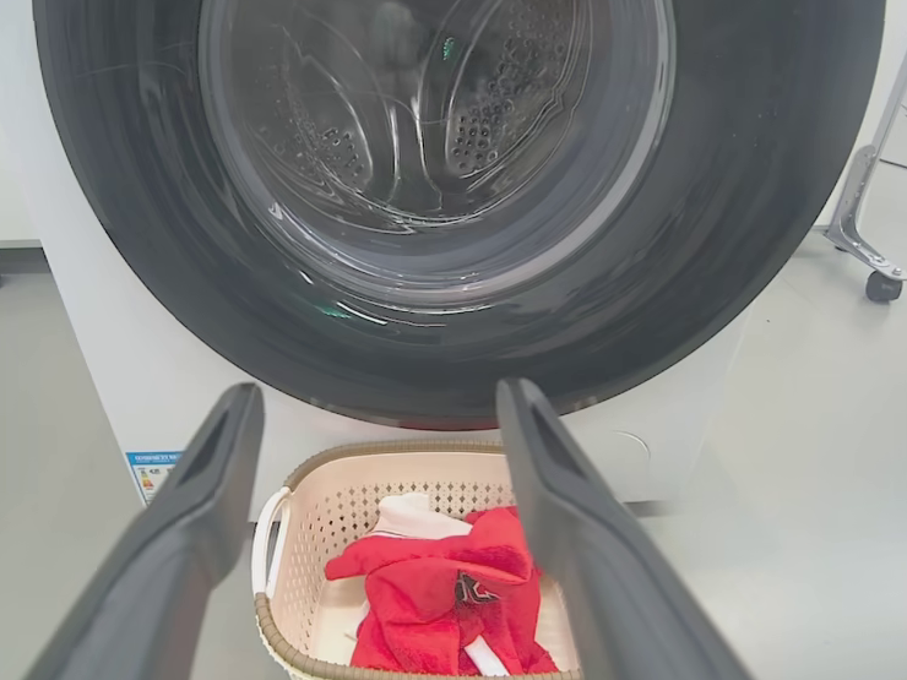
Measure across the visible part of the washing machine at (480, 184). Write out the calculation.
Physical size ~ 51.6 cm
Edges: (22, 184), (834, 184)
Size in pixels = 834 - 22 = 812 px
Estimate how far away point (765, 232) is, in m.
0.349
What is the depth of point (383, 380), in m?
0.471
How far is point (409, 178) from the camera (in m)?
0.478
